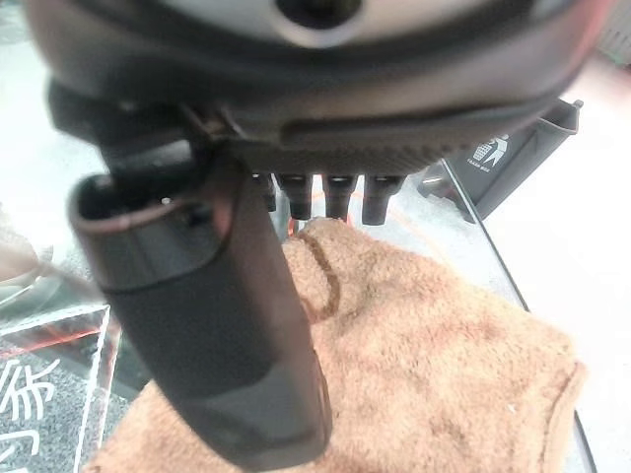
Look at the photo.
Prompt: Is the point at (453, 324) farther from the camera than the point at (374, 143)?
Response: Yes

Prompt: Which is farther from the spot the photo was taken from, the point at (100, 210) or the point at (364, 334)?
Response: point at (364, 334)

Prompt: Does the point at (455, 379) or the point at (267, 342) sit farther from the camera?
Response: point at (455, 379)

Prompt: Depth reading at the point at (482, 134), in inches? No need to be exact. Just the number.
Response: 2

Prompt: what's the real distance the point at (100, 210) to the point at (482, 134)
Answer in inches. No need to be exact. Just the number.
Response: 3

